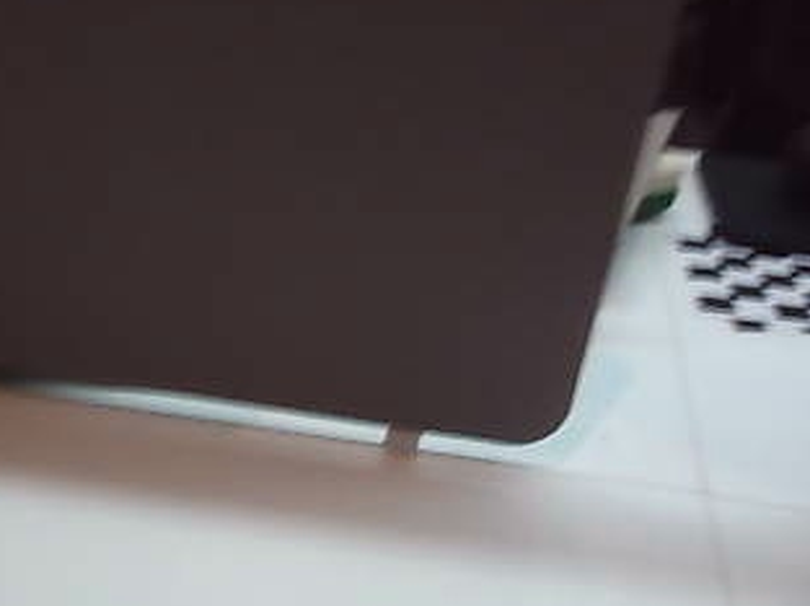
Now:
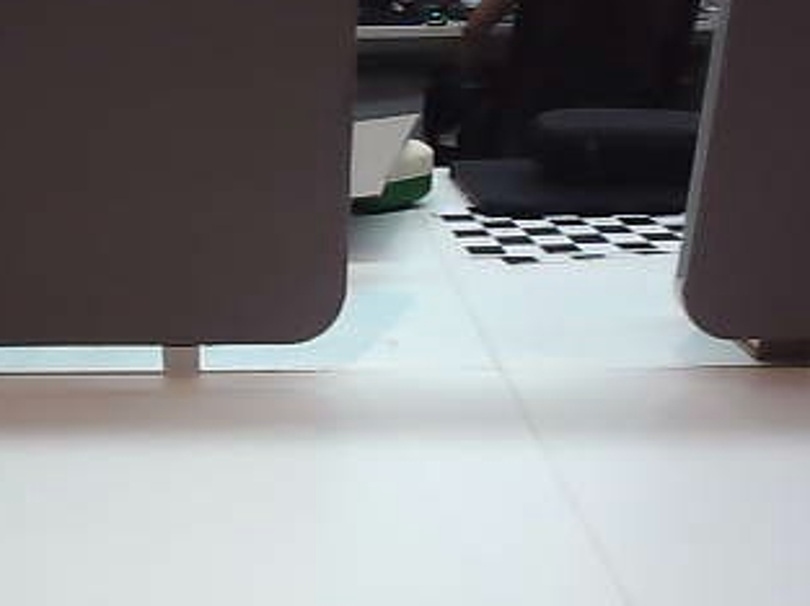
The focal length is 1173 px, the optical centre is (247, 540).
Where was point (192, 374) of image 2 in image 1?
[410, 454]
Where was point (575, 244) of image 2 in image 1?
[808, 309]
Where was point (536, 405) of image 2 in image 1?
[733, 552]
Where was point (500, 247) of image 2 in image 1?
[731, 302]
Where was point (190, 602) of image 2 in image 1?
out of view
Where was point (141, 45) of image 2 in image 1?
[420, 180]
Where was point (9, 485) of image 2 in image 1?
[240, 581]
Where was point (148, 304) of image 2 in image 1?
[382, 394]
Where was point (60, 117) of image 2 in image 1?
[333, 231]
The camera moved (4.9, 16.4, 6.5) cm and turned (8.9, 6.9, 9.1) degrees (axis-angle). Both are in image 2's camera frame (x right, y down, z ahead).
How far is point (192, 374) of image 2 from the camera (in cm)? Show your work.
In image 1: (410, 454)
Lens distortion: small
With the camera's turn undone = (410, 454) rotated by (-8.9, -6.9, -9.1) degrees = (267, 623)
Shift in y = 623 - 374 = 249 px
Pixels from centre = 623 - 540 = 83 px
Depth = (focal length * move down - pixels from centre * move ahead) / shift = (1173 * 16.4 - 83 * 6.5) / 249 = (19237.2 - 539.5) / 249 = 18697.7 / 249 = 75.1 cm
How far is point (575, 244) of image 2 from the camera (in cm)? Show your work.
In image 1: (808, 309)
Lens distortion: small
With the camera's turn undone = (808, 309) rotated by (-8.9, -6.9, -9.1) degrees = (607, 431)
Shift in y = 431 - 244 = 187 px
Pixels from centre = 431 - 540 = -109 px
Depth = (focal length * move down - pixels from centre * move ahead) / shift = (1173 * 16.4 - (-109) * 6.5) / 187 = (19237.2 - (-708.5)) / 187 = 19945.7 / 187 = 106.7 cm
